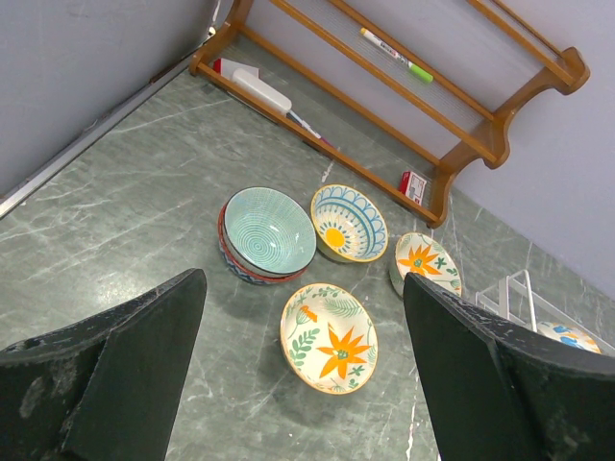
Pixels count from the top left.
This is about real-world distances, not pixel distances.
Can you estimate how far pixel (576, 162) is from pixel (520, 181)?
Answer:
Approx. 9.6 centimetres
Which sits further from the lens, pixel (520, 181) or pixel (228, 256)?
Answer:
Pixel (520, 181)
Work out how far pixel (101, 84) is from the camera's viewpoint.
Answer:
Approx. 45.0 centimetres
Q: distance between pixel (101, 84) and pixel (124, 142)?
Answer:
Approx. 7.2 centimetres
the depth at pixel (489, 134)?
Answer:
Approx. 65.0 centimetres
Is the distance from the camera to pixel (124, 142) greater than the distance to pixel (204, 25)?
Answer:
No
